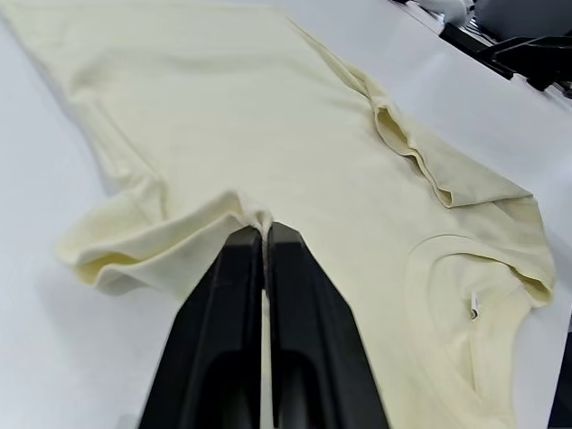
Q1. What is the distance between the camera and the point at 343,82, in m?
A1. about 0.349m

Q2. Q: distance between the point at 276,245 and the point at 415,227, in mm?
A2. about 195mm

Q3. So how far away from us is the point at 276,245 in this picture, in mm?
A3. about 78mm

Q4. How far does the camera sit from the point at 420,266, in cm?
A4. about 20.9cm

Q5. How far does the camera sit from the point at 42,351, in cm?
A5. about 11.7cm

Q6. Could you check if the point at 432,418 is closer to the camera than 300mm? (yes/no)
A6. yes

